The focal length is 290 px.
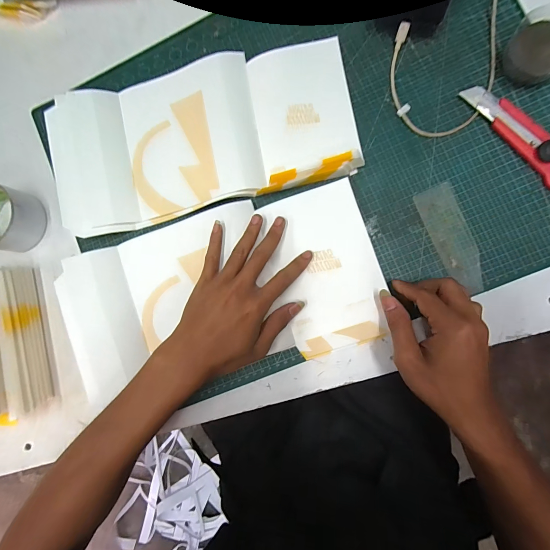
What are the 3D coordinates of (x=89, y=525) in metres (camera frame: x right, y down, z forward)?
(-0.179, 0.242, 0.278)

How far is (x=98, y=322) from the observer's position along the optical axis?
33.1 cm

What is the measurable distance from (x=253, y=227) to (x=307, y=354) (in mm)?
155

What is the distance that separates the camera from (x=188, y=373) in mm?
261

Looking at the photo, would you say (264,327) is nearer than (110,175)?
Yes

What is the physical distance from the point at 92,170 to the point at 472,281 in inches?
18.51

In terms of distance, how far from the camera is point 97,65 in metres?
0.398

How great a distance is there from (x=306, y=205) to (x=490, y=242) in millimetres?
205

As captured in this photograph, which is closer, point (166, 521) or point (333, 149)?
point (333, 149)

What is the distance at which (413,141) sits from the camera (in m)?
0.331

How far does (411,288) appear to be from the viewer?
289mm

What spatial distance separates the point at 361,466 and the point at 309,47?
0.531 meters

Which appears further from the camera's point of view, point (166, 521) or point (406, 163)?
point (166, 521)

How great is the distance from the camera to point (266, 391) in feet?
1.116

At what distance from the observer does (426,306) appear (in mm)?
267

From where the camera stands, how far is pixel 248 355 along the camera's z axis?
0.279 metres

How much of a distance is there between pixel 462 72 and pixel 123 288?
46.9cm

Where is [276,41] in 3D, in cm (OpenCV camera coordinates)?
(0.1, -29.3, 36.1)

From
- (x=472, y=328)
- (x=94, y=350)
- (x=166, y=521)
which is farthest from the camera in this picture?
(x=166, y=521)

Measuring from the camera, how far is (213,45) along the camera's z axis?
0.372 meters

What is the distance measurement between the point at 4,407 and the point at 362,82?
57.0cm

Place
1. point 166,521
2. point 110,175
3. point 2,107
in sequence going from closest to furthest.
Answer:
1. point 110,175
2. point 2,107
3. point 166,521

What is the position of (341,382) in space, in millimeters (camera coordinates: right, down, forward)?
(76, 123, 328)
